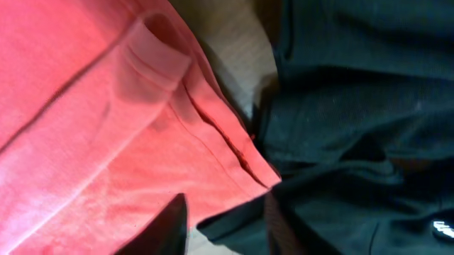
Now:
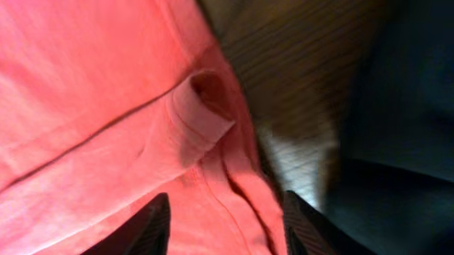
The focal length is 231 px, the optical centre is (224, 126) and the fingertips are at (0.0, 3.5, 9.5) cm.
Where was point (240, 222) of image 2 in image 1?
[215, 151]
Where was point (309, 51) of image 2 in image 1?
out of view
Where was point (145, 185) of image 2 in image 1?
[120, 140]
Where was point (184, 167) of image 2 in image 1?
[155, 111]
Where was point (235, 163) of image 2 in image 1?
[200, 96]
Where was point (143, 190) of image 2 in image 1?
[119, 146]
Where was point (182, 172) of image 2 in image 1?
[154, 117]
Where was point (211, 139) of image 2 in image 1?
[175, 77]
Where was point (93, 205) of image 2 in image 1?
[70, 177]
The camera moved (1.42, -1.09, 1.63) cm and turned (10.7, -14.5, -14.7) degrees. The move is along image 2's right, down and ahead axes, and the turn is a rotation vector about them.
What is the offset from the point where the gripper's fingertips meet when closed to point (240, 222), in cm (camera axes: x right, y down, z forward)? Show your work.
Match in image 1: (215, 151)
Lens distortion: small
Corrected for the turn = (215, 151) rotated by (-10.7, 14.5, 14.7) degrees = (262, 201)
Parallax in x = 262 - 240 = 22 px
Pixels from centre = 262 - 224 = 38 px
Depth = (focal length * move right - pixels from centre * move ahead) / parallax = (231 * 1.42 - 38 * 1.63) / 22 = (328.02 - 61.94) / 22 = 266.08 / 22 = 12.1 cm
Right of the camera = (x - centre x) * depth / focal length = (240 - 224) * 12.1 / 231 = 0.8 cm
Down from the camera = (y - centre y) * depth / focal length = (222 - 126) * 12.1 / 231 = 5.0 cm
Offset = (right, down, depth) - fingertips = (0.8, 5.0, 12.1) - (0.0, 3.5, 9.5) = (0.8, 1.5, 2.6) cm
Is that point where the fingertips would close? no
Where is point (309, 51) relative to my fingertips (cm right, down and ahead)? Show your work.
Match in image 1: out of view, so can't triangulate
Depth ≈ 10.2 cm
Right of the camera = (x - centre x) * depth / focal length = (309 - 224) * 10.2 / 231 = 3.8 cm
Down from the camera = (y - centre y) * depth / focal length = (51 - 126) * 10.2 / 231 = -3.3 cm
Offset = (right, down, depth) - fingertips = (3.8, -3.3, 10.2) - (0.0, 3.5, 9.5) = (3.8, -6.8, 0.7) cm
Is that point where the fingertips would close? no
